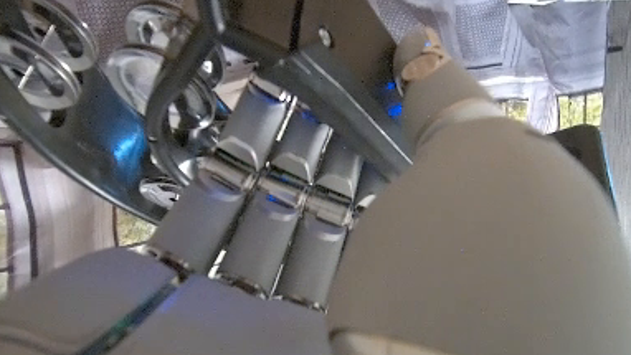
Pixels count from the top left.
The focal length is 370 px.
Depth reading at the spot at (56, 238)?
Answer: about 465 mm
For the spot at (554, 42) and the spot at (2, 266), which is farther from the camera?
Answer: the spot at (554, 42)
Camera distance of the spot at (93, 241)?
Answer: about 465 mm
